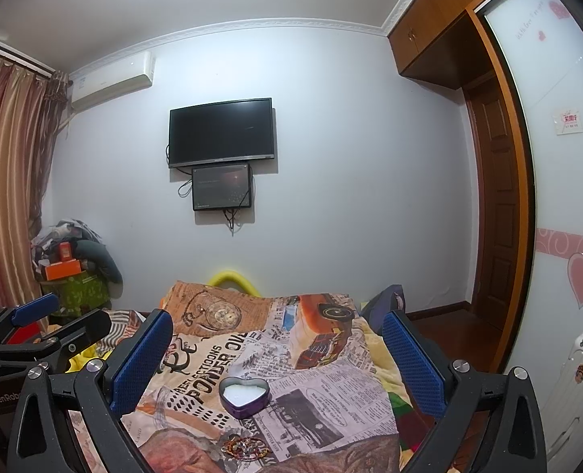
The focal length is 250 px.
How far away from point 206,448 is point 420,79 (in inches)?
97.94

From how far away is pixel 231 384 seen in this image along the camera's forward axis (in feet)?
1.442

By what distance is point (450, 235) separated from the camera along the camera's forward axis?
178.3 cm

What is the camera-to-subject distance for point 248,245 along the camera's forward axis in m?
1.667

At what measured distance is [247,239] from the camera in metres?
1.664

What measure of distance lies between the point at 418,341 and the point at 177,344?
75.7 centimetres

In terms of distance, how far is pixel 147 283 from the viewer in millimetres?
1631

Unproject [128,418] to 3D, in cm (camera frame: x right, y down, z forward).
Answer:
(-27.3, 31.2, 26.8)

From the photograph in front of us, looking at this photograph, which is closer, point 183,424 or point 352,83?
point 183,424

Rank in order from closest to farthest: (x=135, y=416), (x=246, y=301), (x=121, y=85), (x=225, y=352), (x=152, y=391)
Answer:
(x=135, y=416) < (x=152, y=391) < (x=225, y=352) < (x=246, y=301) < (x=121, y=85)

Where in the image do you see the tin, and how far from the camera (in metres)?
[243,395], 0.403 metres

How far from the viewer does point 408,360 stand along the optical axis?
9.0cm

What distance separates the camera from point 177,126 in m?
1.477

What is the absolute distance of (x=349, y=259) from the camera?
5.670ft

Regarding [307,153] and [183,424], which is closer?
[183,424]

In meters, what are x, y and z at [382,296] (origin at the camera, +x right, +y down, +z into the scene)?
(0.630, 0.406, 1.590)

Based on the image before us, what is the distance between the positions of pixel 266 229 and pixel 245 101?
0.897 m

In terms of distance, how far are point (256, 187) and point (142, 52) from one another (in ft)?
4.972
